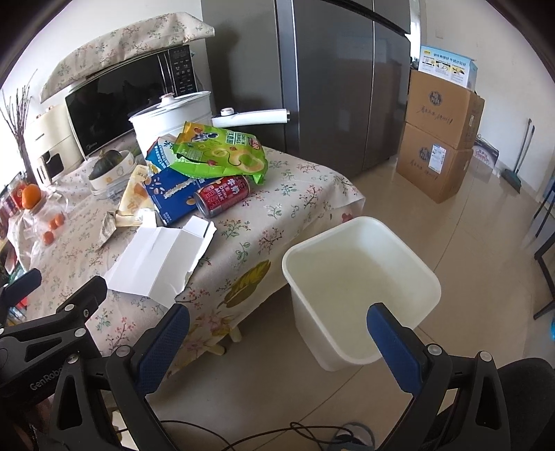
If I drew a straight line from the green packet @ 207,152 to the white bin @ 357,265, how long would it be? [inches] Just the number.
15.4
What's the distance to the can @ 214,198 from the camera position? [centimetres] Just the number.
32.0
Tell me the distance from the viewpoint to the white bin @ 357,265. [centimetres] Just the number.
46.6
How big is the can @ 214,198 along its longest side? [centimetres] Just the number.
9.3
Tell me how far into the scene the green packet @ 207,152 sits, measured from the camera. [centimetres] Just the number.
33.1
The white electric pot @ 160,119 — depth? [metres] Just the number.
0.374
